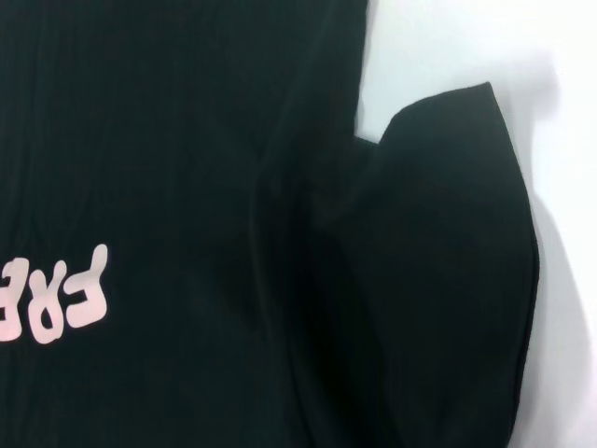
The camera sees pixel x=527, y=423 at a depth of 18.6cm.
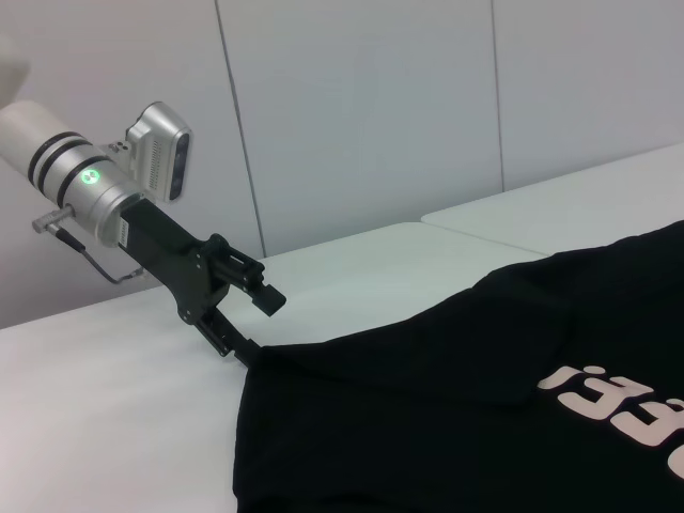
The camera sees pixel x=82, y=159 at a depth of 48.9cm.
